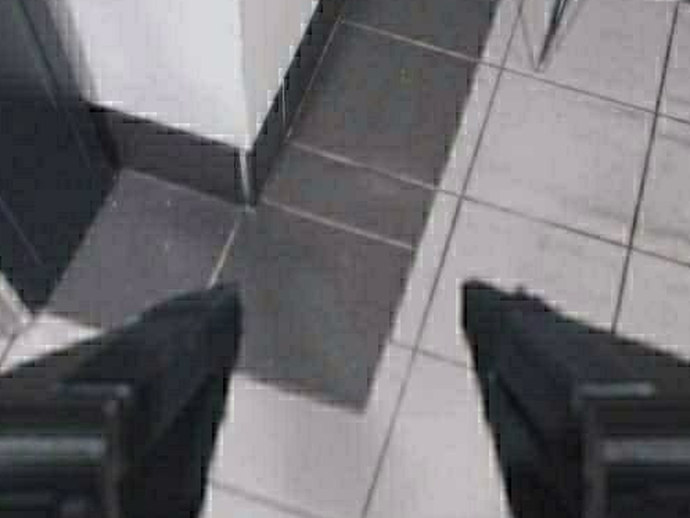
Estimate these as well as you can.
Depth reading at the spot at pixel (441, 330) in meters? Just the number.

1.40

the depth at the spot at pixel (521, 82) in meters? Just the number.

1.61

The spot at pixel (35, 154) or the spot at pixel (79, 312), farther from camera?

spot at pixel (79, 312)

Distance from the spot at pixel (441, 330) to the spot at pixel (35, 154) in meters? Just the number.

0.63

distance camera the spot at pixel (46, 78)
Answer in meters. Just the number.

1.15

Using depth, how far is the spot at pixel (46, 78) from the spot at pixel (521, 82) in meters? Just the number.

0.83

